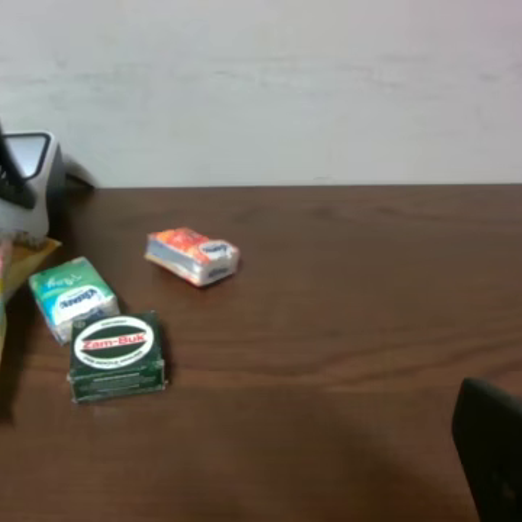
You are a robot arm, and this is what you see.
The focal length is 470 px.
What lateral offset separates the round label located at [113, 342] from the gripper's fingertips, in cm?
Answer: left by 6.4 centimetres
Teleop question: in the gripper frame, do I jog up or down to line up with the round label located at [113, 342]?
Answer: down
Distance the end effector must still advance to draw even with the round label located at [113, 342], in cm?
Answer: about 20.0 centimetres
